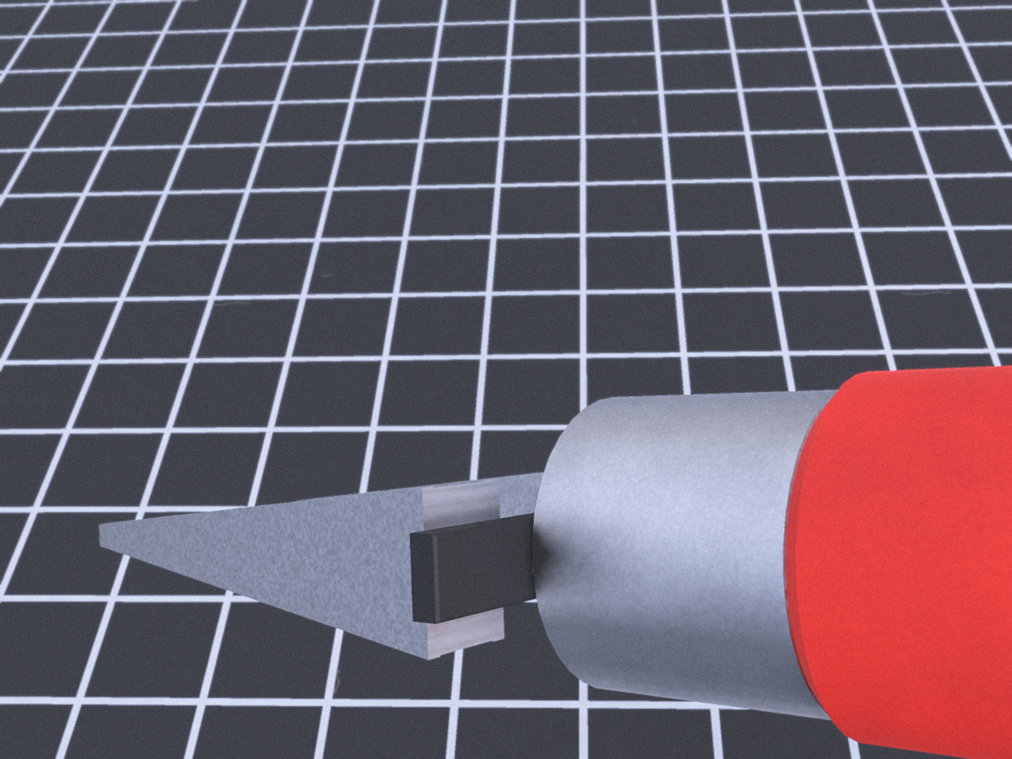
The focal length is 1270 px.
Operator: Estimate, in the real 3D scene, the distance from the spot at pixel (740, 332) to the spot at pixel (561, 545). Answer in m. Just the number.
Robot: 0.469
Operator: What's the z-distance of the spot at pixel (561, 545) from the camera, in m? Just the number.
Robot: 0.220
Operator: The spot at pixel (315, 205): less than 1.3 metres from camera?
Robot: Yes
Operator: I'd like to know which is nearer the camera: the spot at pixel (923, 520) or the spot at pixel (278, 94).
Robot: spot at pixel (923, 520)
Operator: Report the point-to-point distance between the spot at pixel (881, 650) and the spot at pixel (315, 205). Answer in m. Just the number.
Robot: 0.637
